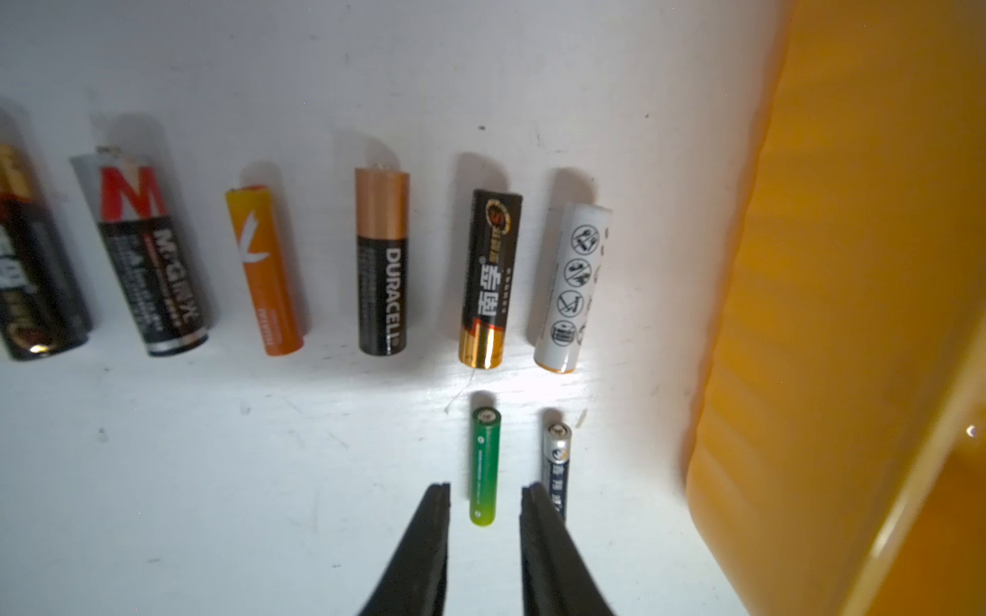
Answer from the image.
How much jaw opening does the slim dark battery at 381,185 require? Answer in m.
0.013
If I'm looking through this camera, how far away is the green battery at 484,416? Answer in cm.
11.9
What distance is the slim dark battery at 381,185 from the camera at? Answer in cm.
8.6
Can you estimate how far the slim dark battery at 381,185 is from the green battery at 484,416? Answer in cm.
7.6
